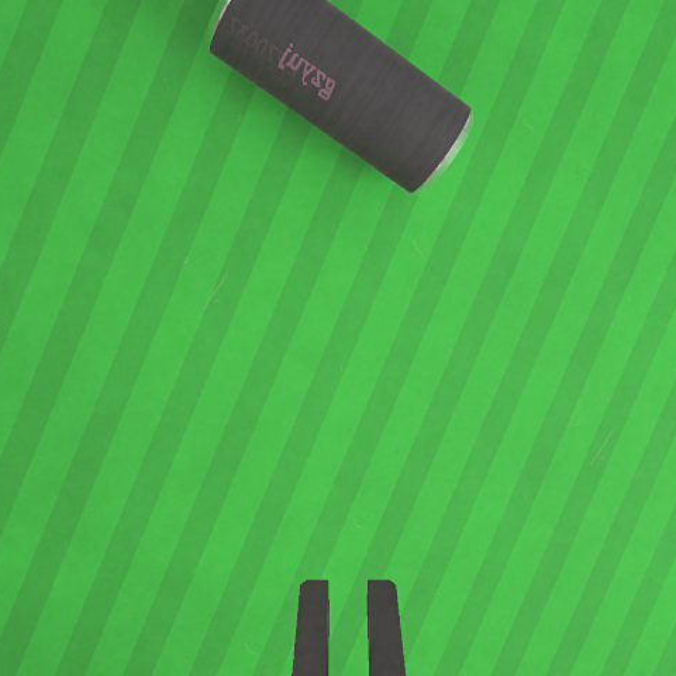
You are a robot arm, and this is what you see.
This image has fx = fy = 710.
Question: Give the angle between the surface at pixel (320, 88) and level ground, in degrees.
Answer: 36 deg

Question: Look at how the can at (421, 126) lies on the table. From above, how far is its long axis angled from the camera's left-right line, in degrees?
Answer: 33 deg

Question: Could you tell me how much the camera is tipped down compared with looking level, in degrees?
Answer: 79 deg

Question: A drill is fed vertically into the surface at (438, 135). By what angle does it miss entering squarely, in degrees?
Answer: 5 deg

